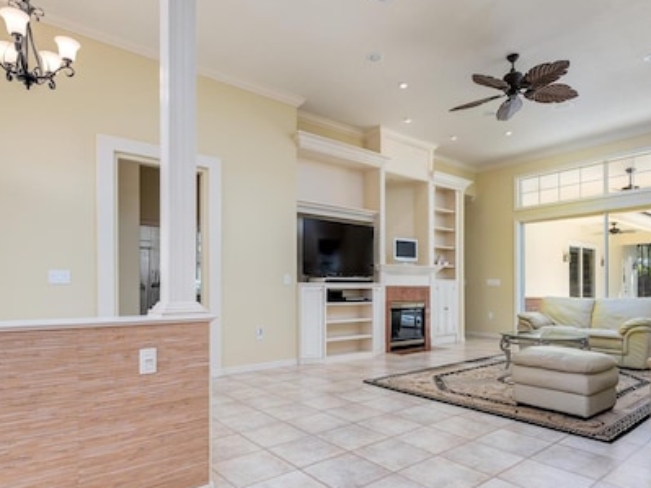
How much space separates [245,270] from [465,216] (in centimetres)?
568

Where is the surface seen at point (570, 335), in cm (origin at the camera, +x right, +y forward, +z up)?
(298, 486, -113)

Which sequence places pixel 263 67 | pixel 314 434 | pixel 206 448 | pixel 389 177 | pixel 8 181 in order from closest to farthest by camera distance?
pixel 206 448 < pixel 314 434 < pixel 8 181 < pixel 263 67 < pixel 389 177

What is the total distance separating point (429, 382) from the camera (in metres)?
4.28

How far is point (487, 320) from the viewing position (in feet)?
27.2

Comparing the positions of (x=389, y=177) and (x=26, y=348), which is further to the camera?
(x=389, y=177)

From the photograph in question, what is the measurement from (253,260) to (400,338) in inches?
116

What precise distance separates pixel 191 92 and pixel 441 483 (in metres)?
2.45

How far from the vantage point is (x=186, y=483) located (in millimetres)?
1935

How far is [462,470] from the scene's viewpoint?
2.24m

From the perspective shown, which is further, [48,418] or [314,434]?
[314,434]

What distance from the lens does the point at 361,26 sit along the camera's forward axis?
409 cm

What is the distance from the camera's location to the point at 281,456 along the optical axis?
8.11 ft

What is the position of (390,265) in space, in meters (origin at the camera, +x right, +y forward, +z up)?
(1.05, 6.54, -0.37)

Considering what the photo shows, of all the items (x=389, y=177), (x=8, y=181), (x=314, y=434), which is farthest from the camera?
(x=389, y=177)

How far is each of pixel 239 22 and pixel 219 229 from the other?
2065 mm

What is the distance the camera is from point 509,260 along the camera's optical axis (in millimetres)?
8040

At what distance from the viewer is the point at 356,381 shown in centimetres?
447

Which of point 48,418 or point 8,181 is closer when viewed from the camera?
point 48,418

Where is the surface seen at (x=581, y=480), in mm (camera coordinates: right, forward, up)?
(1410, 2111, -1305)

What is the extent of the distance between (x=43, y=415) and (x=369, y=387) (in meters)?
3.11

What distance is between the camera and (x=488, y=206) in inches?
338

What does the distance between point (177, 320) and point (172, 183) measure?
0.68 metres
